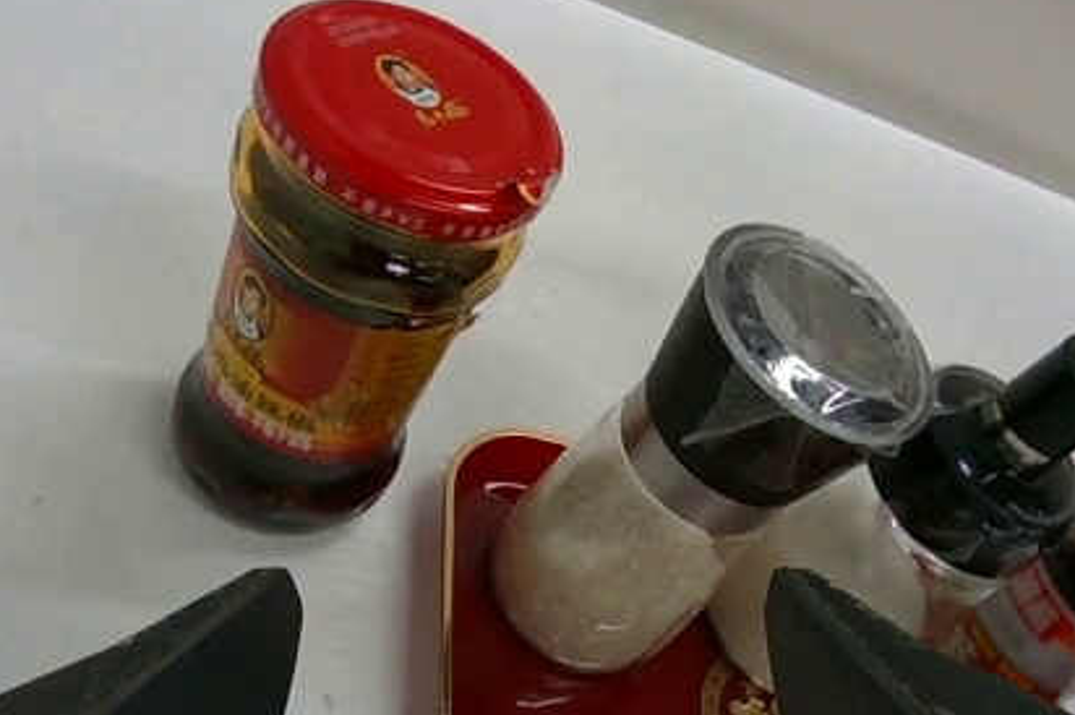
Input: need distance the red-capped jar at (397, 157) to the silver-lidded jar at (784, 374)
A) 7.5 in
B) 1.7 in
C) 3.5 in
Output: C) 3.5 in
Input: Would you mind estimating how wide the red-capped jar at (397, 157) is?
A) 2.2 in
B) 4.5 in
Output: A) 2.2 in
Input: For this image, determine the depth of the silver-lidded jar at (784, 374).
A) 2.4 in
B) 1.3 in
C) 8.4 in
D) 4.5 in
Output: C) 8.4 in
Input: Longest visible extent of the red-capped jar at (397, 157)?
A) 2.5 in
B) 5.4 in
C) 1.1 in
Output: B) 5.4 in
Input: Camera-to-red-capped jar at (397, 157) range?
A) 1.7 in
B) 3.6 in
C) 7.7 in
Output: C) 7.7 in
